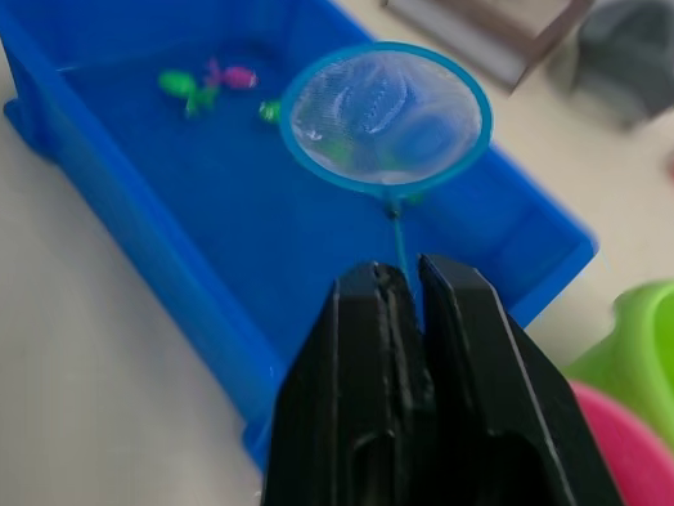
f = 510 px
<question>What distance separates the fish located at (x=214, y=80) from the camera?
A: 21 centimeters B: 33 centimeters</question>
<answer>B</answer>
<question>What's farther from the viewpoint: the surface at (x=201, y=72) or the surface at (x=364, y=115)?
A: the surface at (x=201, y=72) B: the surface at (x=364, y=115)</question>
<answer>A</answer>
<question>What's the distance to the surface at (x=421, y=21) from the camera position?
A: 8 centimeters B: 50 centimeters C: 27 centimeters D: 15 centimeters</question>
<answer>B</answer>
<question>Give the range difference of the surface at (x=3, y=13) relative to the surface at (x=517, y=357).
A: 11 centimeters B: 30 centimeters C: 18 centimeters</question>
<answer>C</answer>
